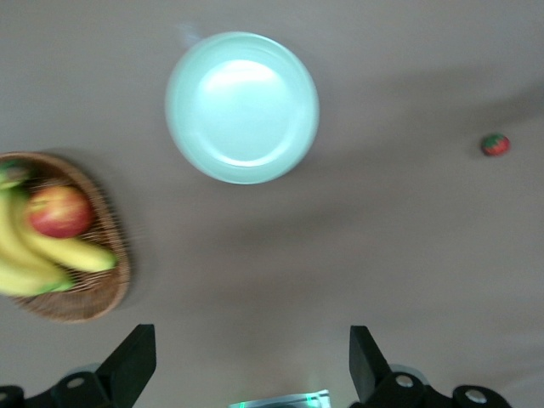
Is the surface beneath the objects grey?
Yes, the surface is grey.
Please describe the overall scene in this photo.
The photo looks down on a grey surface holding a round, pale turquoise dish, a wicker basket of fruit at the left and a small red item with a green top at the right. Two black gripper fingers extend in from the bottom edge, with part of a shiny, pale object visible between them. The image is slightly blurred.
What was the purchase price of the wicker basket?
The photo does not show what the basket cost, so I cannot tell.
Say the depth of the wicker basket at (103, 297). Round it.
Approx. 54 cm
